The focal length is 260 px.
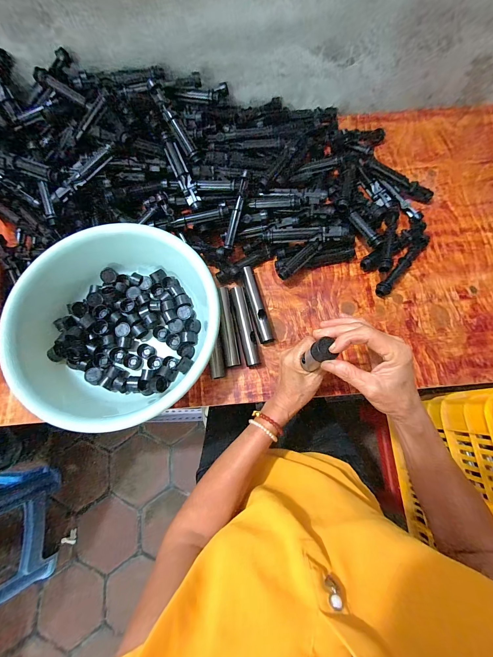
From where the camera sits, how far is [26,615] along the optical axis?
891 millimetres

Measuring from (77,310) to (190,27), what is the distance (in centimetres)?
51.2

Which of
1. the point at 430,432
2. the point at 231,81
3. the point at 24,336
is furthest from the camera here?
the point at 231,81

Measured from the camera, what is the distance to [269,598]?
0.200 metres

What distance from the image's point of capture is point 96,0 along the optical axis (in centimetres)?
40.4

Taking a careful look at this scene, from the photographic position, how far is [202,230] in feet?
1.555

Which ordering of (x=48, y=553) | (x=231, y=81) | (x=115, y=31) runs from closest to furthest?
(x=115, y=31) < (x=231, y=81) < (x=48, y=553)

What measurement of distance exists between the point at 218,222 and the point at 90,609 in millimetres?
1315

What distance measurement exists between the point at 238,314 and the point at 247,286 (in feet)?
0.179

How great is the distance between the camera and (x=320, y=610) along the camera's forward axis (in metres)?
0.180

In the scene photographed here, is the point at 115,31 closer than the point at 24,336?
No

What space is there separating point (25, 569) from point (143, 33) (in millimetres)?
1405

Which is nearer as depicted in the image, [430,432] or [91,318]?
[430,432]

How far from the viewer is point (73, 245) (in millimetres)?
402

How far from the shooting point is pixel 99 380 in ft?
1.393

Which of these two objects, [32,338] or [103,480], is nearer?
[32,338]

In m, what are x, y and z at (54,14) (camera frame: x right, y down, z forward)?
(-0.298, -0.487, 0.411)

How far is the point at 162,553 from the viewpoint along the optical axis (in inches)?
11.77

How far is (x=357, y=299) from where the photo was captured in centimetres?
47.3

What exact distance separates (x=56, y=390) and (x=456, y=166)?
848 mm

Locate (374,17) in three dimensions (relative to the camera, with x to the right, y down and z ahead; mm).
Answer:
(216, -527, 448)

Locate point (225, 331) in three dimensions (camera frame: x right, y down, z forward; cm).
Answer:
(-3.6, 0.5, 44.6)

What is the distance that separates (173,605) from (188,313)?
354 mm
